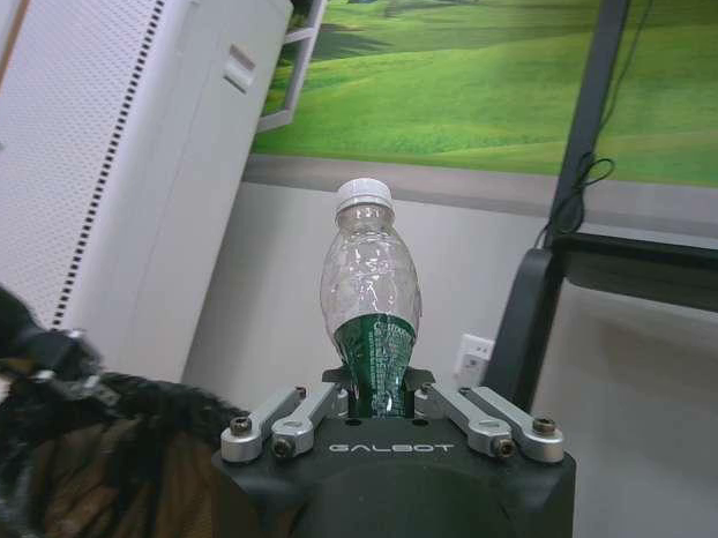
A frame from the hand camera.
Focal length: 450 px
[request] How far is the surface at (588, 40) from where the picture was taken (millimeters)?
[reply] roughly 903 millimeters
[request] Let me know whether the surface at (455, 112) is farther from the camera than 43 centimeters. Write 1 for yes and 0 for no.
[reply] 1
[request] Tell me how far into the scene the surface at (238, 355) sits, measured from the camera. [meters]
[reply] roughly 1.169 meters
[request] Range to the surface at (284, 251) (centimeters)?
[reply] roughly 116.4 centimeters
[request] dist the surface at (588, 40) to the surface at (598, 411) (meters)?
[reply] roughly 0.712 meters
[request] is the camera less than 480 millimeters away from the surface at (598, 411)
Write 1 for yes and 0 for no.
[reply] 0
